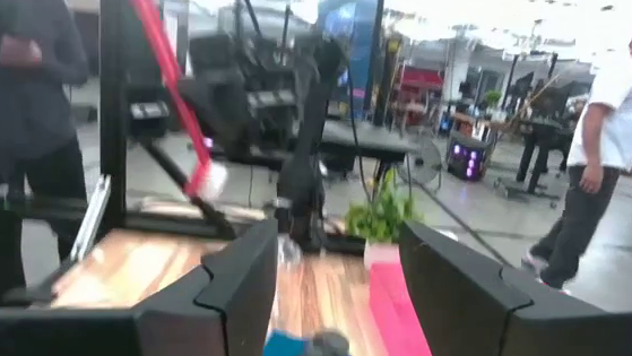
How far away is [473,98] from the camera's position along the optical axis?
475.6 centimetres

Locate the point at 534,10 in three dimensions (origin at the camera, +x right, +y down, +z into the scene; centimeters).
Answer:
(223.6, -171.8, 380.4)

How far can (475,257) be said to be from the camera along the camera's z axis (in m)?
0.081

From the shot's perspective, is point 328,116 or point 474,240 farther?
point 474,240

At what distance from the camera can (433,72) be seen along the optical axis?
4.731 m

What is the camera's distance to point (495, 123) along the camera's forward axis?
4.749 meters

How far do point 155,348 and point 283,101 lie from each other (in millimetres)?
393

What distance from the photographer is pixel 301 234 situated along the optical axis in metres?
0.758

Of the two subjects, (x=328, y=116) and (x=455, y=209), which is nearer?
(x=328, y=116)

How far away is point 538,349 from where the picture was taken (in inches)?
2.13

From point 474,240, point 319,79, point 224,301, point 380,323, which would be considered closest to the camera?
point 224,301

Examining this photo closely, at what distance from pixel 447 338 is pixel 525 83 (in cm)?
522.9

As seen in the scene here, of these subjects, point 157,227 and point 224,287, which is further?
point 157,227

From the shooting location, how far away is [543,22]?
3.816 metres

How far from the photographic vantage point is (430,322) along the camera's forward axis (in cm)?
8.8

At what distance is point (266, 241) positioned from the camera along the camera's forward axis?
0.294 feet

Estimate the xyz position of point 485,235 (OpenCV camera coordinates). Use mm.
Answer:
(1620, 551, 3589)

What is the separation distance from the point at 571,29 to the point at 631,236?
91.32 inches

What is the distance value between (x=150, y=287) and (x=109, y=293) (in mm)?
57

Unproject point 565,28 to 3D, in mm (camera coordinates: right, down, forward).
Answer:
(2526, -1511, 3763)

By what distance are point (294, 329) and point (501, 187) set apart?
5.440 m

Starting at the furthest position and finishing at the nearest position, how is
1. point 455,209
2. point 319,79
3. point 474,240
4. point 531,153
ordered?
point 531,153 → point 455,209 → point 474,240 → point 319,79

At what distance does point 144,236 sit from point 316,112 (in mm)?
402
